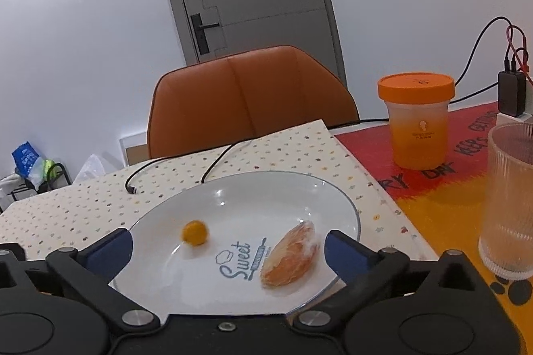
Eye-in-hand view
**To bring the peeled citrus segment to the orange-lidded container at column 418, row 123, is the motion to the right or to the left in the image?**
Right.

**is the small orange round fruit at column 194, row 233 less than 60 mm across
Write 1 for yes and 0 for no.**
1

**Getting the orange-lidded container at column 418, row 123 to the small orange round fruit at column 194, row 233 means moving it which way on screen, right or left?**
Left.

